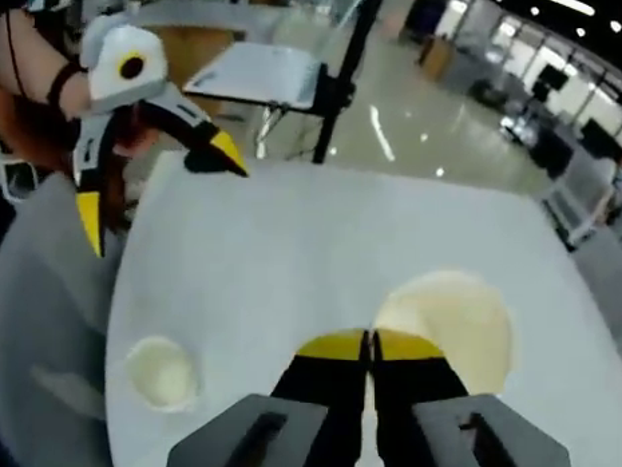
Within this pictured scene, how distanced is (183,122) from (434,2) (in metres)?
6.364

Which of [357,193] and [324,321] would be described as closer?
[324,321]

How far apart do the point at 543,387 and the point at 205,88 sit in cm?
90.8

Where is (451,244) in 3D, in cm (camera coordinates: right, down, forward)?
(31.0, 2.9, 58.0)

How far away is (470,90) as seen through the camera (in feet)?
13.868

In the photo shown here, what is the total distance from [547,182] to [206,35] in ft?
14.910

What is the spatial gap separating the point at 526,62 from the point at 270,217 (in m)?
5.942

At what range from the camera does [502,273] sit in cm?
55.6

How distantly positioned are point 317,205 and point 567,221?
2.090 metres

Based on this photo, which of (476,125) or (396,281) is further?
(476,125)

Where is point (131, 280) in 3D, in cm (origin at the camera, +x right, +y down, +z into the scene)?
(-28.4, 7.8, 37.8)

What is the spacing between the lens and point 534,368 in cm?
40.0

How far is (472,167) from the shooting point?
2747 millimetres

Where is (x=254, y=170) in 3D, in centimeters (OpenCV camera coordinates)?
(-12.2, -13.0, 58.8)

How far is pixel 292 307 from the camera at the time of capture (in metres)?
0.421

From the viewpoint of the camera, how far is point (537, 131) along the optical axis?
136.74 inches

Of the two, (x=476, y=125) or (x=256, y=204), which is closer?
(x=256, y=204)

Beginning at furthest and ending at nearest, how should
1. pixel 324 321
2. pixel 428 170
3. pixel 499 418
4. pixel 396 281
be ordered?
pixel 428 170 > pixel 396 281 > pixel 324 321 > pixel 499 418

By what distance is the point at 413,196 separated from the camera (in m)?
0.658

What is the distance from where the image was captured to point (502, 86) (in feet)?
13.293

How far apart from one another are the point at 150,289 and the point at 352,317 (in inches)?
12.42

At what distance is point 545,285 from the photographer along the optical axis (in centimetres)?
55.8

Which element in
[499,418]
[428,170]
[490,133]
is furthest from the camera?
[490,133]
